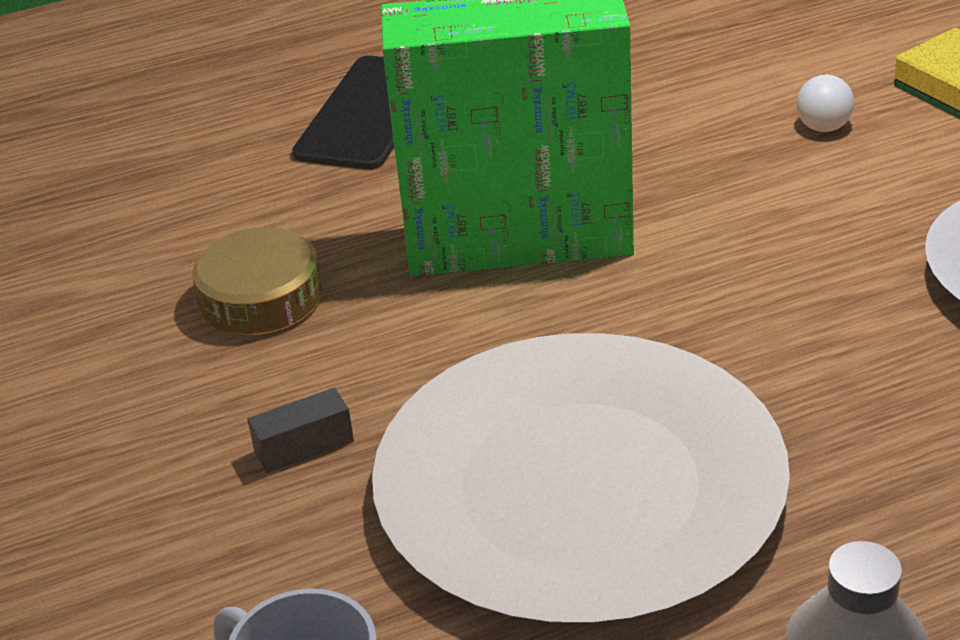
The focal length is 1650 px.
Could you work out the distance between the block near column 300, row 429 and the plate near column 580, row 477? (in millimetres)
171 millimeters
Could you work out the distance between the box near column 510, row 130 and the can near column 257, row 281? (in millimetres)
196 millimeters
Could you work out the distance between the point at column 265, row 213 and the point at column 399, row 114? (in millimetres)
197 millimeters
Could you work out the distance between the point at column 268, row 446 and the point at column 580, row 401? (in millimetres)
195 millimeters
